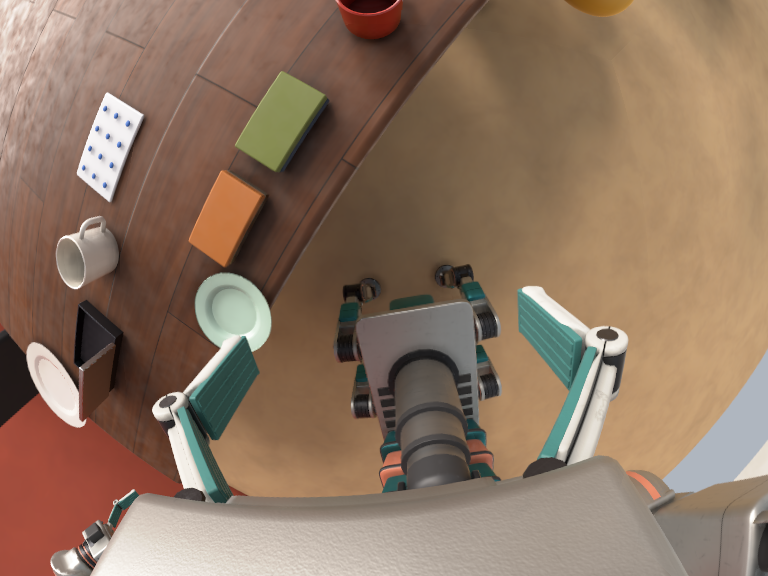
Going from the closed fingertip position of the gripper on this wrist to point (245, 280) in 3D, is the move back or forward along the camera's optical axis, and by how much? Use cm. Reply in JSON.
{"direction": "forward", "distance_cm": 34.3}

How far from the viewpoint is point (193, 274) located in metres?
0.528

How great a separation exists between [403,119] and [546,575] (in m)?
1.335

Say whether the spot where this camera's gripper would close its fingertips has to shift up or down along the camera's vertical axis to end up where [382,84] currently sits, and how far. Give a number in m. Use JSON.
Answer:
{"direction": "up", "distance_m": 0.320}

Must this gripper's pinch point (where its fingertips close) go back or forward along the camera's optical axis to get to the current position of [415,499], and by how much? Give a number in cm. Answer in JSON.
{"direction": "back", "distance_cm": 12.0}

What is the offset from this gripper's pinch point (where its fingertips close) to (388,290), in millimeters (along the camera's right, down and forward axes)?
(20, -13, 1233)

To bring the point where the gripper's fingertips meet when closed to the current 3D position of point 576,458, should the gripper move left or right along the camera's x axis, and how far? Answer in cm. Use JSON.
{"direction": "right", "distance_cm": 5.0}

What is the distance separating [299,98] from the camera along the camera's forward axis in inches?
15.93

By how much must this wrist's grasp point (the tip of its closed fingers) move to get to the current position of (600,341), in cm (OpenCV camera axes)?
(7.7, -0.5, -7.0)

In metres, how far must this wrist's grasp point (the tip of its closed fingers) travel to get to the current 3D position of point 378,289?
1.209

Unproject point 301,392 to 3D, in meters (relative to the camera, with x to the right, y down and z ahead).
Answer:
(-0.410, 0.520, 1.587)

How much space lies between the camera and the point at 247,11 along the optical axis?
1.249 feet

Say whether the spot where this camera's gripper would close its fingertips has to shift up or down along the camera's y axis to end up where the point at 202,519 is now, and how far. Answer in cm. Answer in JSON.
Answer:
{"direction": "down", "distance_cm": 1.7}

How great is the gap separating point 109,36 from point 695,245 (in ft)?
8.101

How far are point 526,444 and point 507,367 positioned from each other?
61.2 cm

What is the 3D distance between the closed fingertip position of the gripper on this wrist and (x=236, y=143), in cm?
40.5

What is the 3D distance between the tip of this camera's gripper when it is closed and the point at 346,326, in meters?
0.838

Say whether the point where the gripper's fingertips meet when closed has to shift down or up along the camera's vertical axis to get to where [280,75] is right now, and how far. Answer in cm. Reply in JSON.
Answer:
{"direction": "up", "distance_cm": 32.2}

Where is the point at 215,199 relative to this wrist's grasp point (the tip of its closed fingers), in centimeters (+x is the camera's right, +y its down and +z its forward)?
(-25.2, -15.7, 28.0)

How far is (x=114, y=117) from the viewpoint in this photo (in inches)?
16.38
